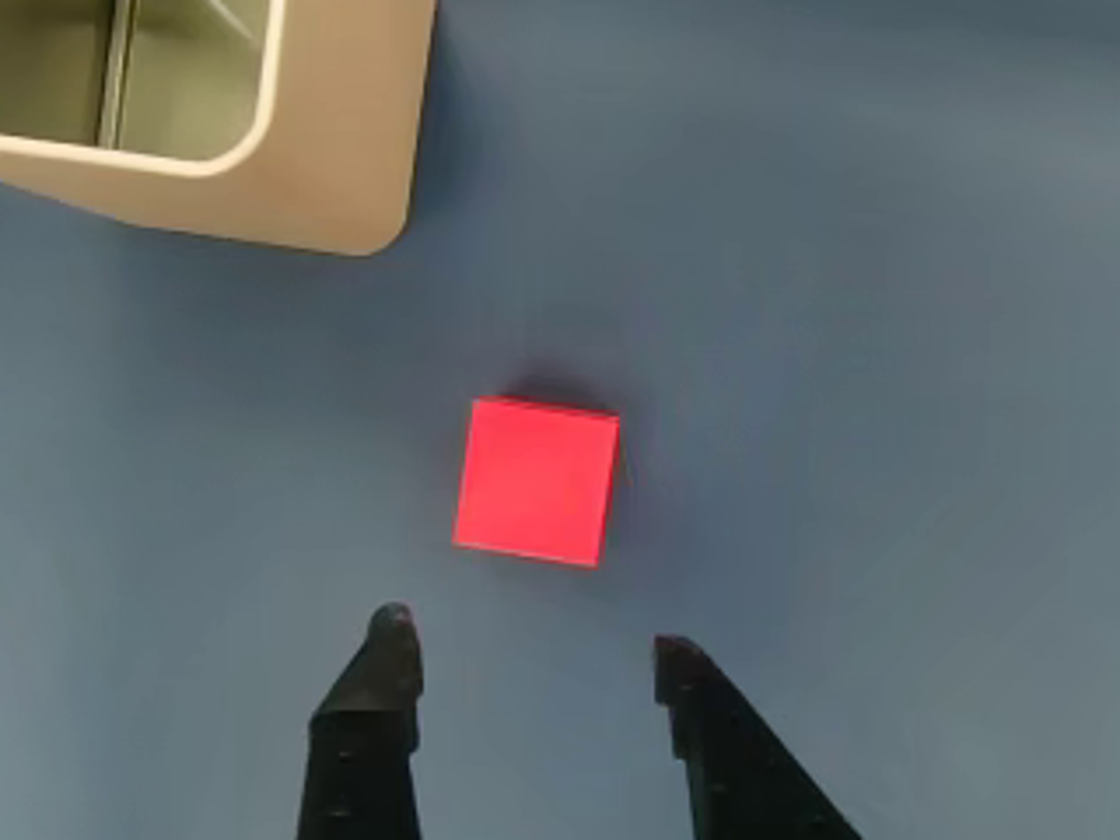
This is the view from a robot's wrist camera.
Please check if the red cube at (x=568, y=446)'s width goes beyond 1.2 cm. yes
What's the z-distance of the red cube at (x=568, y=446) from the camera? approximately 16.9 cm
